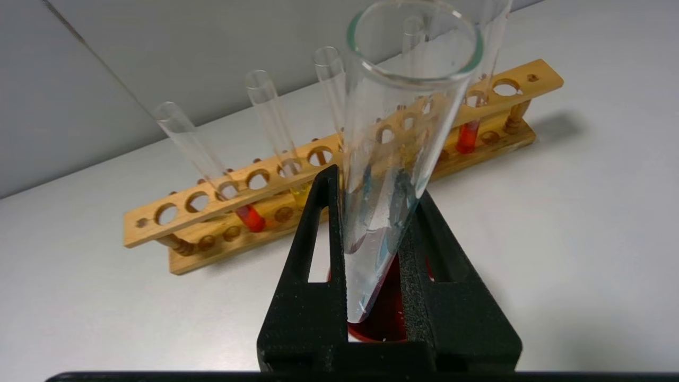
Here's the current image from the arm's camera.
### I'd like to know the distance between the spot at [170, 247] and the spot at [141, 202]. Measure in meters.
0.132 meters

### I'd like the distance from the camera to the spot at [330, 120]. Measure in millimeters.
450 millimeters

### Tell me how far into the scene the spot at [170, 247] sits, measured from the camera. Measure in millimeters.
349 millimeters

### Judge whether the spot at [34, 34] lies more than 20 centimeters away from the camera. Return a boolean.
true

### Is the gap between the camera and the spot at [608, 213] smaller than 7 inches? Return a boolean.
false

